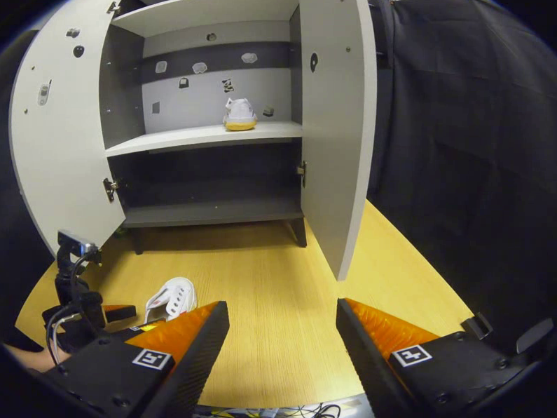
- Going by depth from the camera, is the cabinet seen at (x=208, y=137) the nearer one relative to point (x=110, y=255)? Answer yes or no.
- yes
- Could you tell me how far apart point (x=264, y=178) and the cabinet seen at (x=208, y=137) really are, in cm? A rough figure will do.
- 35 centimetres
- Camera-to-point (x=392, y=106) range, in cm? A rough figure will do.
- 93 centimetres
- Which object, point (x=347, y=110) or point (x=218, y=294), has more distance to the camera?
- point (x=218, y=294)
